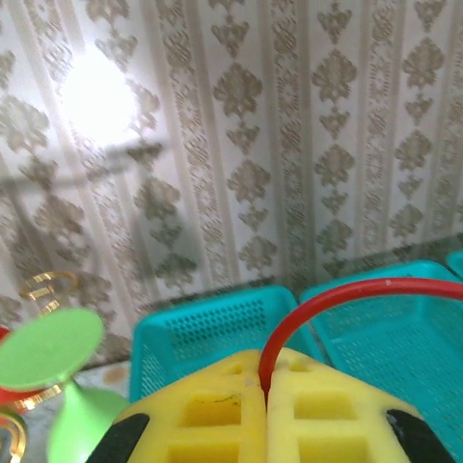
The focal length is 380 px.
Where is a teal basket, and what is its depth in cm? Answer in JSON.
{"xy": [178, 341], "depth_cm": 64.9}
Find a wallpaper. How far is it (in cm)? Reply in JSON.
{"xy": [171, 151], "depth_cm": 53.4}
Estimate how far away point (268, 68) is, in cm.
51.0
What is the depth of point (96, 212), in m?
0.55
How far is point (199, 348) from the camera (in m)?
0.66
